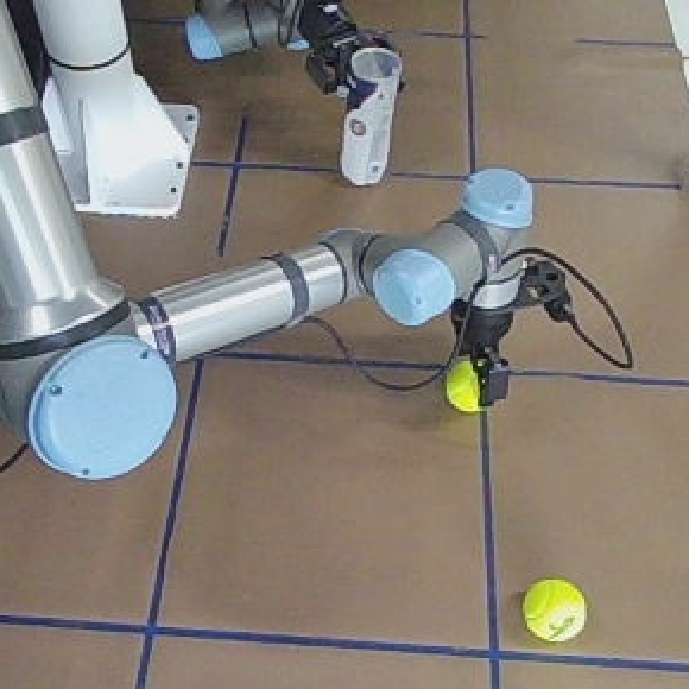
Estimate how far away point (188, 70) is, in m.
1.629
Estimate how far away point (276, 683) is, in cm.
98.9
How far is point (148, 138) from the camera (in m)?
1.419
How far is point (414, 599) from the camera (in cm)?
104.9
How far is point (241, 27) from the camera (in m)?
1.454
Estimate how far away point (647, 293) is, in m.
1.329
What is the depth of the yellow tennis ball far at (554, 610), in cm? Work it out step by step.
Actual size ~ 6.7 cm
Opposite edges: (523, 610), (585, 610)
Size in pixels = 585 - 523 = 62 px
Focal length ~ 880 px
Distance = focal length * actual size / size in pixels = 880 * 6.7 / 62 = 95.1 cm
